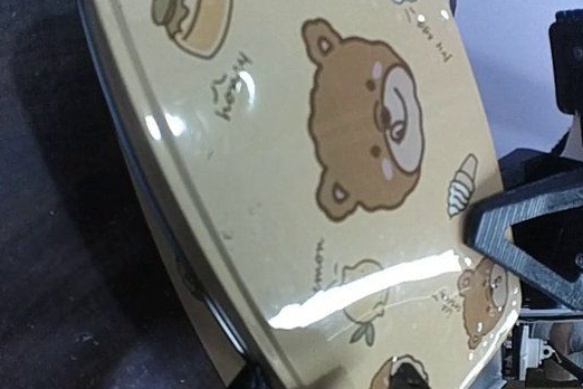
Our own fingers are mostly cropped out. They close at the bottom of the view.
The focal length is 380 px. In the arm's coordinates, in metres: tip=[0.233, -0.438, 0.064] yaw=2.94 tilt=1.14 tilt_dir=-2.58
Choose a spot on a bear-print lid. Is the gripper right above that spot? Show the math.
Bear-print lid: at (292, 89)
Going straight down, the gripper lands at: (330, 381)
Offset right in the image ≈ -0.027 m
Offset up in the image ≈ 0.071 m
Image right, in the arm's axes = (cos(yaw), sin(yaw)) = (cos(2.94), sin(2.94)) = (-0.980, 0.200)
Image up, in the arm's axes = (-sin(yaw), cos(yaw)) = (-0.200, -0.980)
Move = offset right × image right + offset up × image up = -0.027 × (-0.980, 0.200) + 0.071 × (-0.200, -0.980) = (0.012, -0.075) m
Goal = tip + move = (0.233, -0.438) + (0.012, -0.075) = (0.245, -0.513) m
Length of the move = √(0.012² + (-0.075)²) = 0.076 m
Lined up (within 0.02 m)? 0.076 ≥ 0.02, so no
